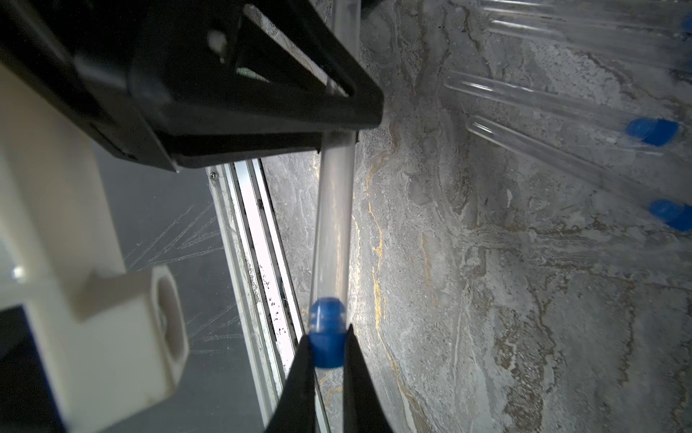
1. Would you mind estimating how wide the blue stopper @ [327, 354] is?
0.014 m
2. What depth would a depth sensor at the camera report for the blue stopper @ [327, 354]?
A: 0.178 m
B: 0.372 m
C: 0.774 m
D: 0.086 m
D: 0.086 m
